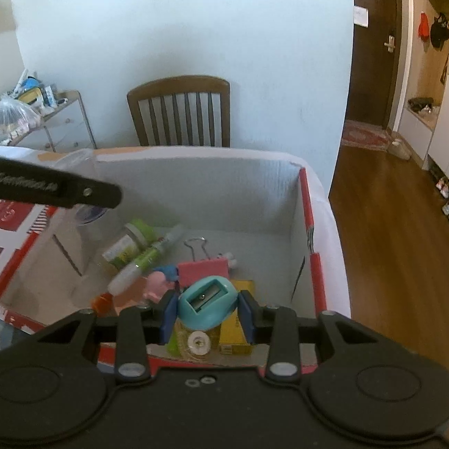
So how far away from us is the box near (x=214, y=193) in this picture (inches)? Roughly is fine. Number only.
12
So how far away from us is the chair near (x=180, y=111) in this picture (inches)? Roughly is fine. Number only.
42
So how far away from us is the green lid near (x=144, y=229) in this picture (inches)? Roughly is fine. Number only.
12
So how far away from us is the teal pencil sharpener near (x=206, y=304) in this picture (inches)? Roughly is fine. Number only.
5
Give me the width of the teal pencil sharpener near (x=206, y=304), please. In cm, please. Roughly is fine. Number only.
3
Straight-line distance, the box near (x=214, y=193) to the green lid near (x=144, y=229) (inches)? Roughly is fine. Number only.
4
